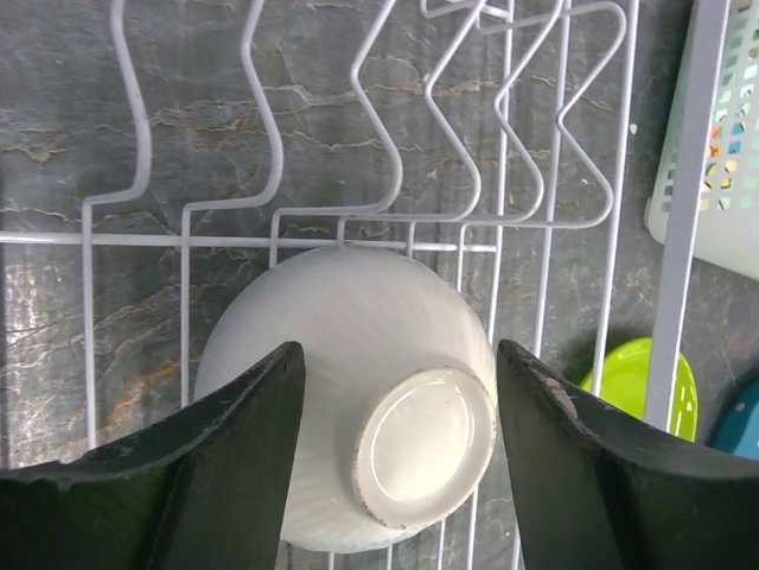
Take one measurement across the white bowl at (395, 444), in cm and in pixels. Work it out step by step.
Physical size ≈ 9.6 cm
Opposite edges: (280, 264), (437, 520)
Size in the image = √((437 - 280)² + (520 - 264)²) = 300 px
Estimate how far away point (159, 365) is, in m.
0.203
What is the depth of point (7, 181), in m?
0.171
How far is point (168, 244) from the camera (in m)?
0.197
